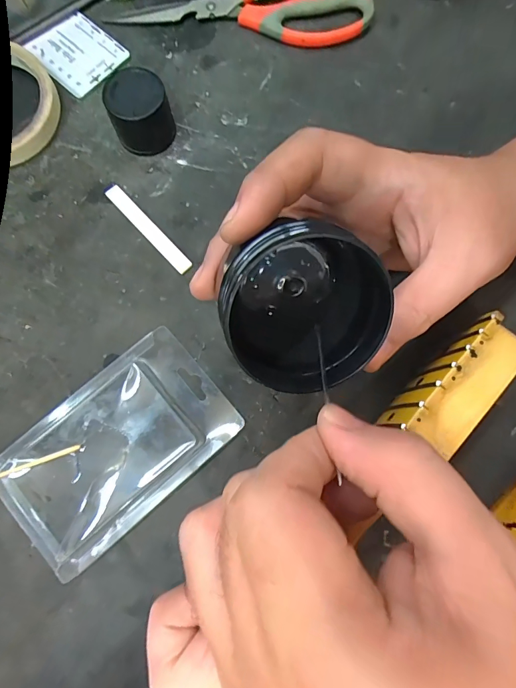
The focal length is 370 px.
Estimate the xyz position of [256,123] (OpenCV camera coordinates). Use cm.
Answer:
(-0.1, -16.3, 27.4)

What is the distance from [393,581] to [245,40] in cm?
35.9

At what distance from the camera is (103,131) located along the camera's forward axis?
0.886ft

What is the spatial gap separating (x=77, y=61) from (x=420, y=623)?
1.269 feet

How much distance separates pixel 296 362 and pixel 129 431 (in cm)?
10.9

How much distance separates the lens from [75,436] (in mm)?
217

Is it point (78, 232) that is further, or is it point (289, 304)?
point (78, 232)

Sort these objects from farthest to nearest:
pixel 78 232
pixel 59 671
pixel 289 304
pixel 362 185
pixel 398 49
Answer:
pixel 398 49, pixel 78 232, pixel 59 671, pixel 289 304, pixel 362 185

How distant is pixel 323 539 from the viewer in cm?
9.8

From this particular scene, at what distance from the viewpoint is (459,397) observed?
7.09 inches

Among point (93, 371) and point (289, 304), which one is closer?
point (289, 304)

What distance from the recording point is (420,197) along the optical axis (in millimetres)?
164

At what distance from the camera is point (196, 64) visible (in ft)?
0.931

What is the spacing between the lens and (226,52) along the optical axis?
0.286 m

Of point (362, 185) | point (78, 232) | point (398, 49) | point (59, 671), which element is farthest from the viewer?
point (398, 49)

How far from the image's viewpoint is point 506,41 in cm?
28.7

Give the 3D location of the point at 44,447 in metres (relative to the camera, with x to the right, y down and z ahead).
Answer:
(-0.124, 0.060, 0.216)

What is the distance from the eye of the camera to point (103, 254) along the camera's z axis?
254 mm

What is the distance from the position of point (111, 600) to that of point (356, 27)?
0.421 m

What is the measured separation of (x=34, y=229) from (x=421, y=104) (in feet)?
0.978

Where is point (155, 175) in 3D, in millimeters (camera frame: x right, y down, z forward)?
(-74, -121, 266)

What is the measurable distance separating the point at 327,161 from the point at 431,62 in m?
0.225

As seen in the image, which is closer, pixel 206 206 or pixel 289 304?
pixel 289 304
